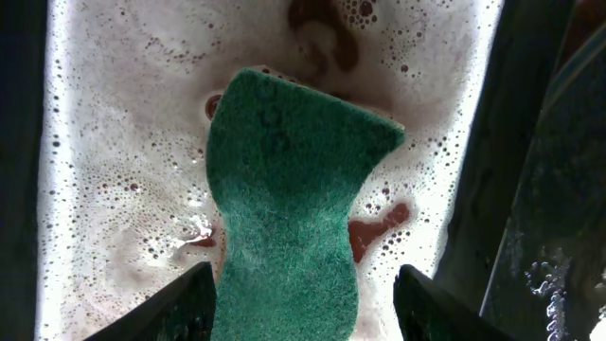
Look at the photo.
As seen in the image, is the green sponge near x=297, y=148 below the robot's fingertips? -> No.
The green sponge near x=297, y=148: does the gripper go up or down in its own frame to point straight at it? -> Up.
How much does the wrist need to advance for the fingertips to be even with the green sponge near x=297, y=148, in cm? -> ~3.3 cm.
